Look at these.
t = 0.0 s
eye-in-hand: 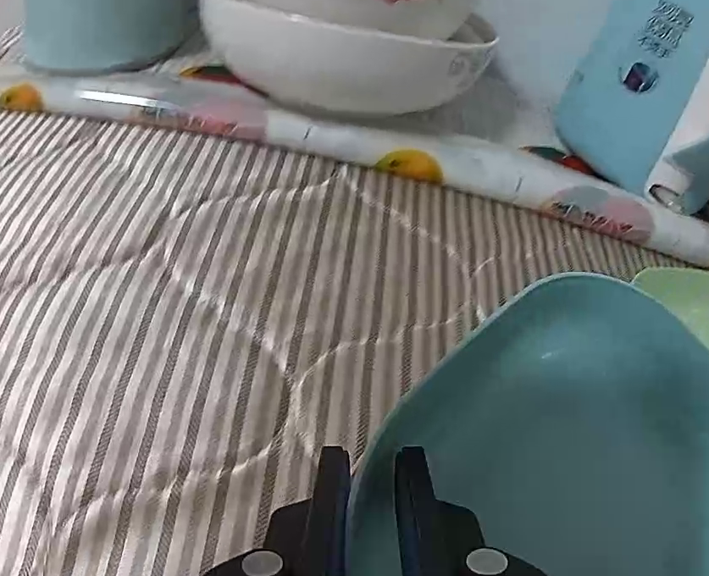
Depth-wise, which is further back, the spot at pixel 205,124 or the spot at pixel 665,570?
The spot at pixel 205,124

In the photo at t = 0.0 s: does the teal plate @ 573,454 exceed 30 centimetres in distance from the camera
No

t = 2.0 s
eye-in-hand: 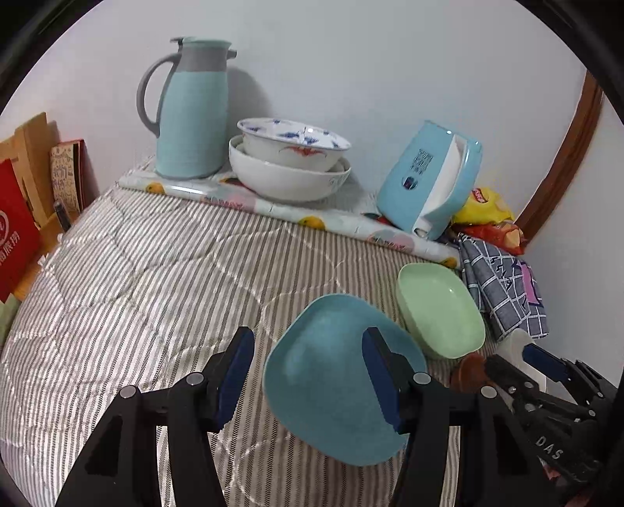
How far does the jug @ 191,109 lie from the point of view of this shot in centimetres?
Approx. 26.2 centimetres

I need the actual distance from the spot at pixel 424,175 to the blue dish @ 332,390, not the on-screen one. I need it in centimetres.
Approx. 33.3 centimetres

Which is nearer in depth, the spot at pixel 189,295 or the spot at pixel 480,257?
The spot at pixel 189,295

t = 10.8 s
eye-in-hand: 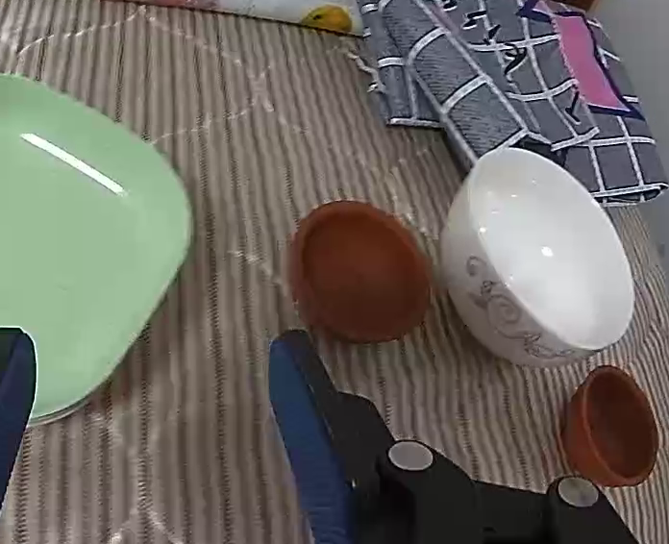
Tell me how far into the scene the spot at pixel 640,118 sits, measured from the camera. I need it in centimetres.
Approx. 46.0 centimetres

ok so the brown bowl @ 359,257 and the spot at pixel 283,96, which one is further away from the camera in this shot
The spot at pixel 283,96

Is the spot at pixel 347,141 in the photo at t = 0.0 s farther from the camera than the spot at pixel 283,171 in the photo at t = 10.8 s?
No

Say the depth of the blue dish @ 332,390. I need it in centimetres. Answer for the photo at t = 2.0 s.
Approx. 18.6 centimetres

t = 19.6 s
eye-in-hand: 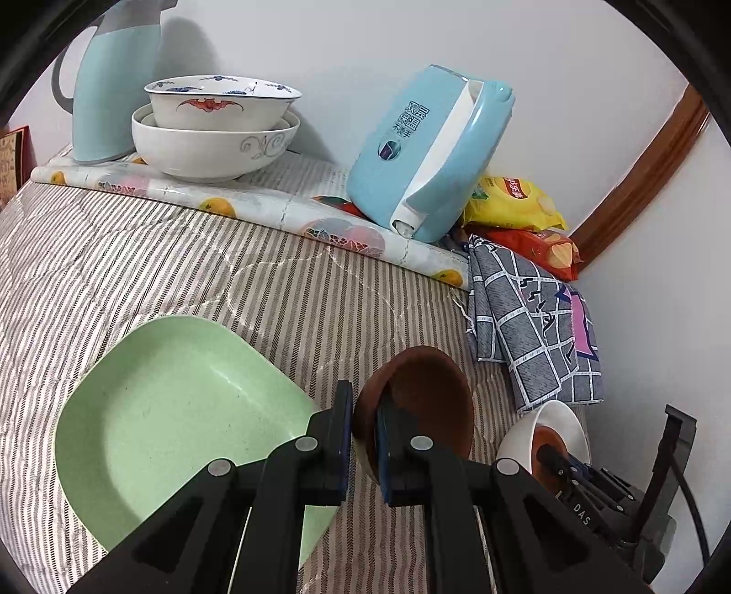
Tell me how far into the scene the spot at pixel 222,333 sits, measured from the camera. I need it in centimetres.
Approx. 13.7 centimetres

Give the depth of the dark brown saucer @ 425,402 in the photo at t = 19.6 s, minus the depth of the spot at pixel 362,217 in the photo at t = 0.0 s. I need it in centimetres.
-13.6 centimetres

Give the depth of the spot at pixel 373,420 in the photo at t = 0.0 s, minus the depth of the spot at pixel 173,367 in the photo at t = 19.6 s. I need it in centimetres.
6.5 centimetres

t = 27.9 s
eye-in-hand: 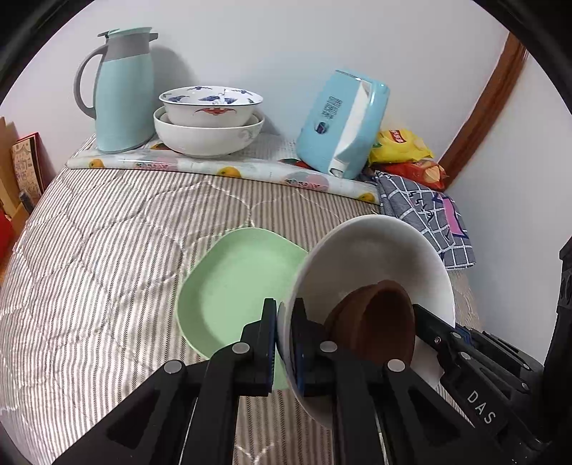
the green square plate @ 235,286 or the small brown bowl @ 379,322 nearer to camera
The small brown bowl

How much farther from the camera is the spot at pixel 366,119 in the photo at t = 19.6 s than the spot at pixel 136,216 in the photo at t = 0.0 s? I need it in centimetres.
8.7 centimetres

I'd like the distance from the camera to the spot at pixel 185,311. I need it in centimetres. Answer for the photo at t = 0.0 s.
Approx. 21.3 centimetres

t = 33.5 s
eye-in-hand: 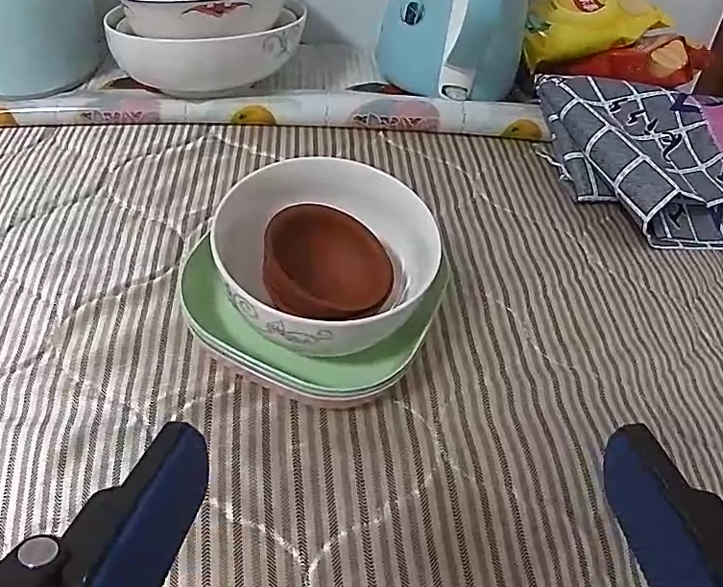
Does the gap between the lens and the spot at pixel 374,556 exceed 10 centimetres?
Yes

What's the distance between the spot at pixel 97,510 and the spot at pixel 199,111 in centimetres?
Approx. 44.9 centimetres

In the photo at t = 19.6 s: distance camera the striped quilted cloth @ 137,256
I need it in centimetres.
Approx. 17.6 centimetres

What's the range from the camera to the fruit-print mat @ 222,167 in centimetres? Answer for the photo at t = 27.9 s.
Approx. 31.1 centimetres

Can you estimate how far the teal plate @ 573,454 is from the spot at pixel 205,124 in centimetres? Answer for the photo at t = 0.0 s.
Approx. 24.6 centimetres

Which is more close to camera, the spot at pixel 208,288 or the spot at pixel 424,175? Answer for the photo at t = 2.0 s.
The spot at pixel 208,288

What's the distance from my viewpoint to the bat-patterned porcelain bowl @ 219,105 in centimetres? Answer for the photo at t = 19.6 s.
Approx. 16.3 centimetres

